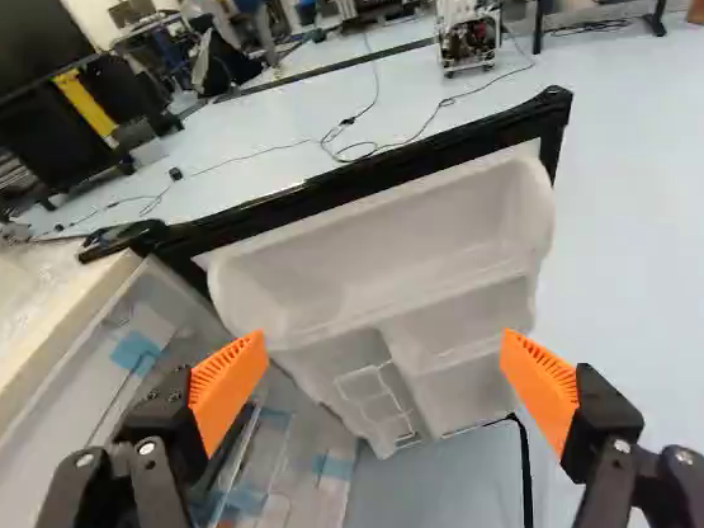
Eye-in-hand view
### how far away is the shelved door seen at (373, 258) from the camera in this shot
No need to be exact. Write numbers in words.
Thirty-seven centimetres

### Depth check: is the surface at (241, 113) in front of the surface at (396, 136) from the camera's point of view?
No

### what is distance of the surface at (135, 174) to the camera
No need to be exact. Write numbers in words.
Three hundred twenty-seven centimetres

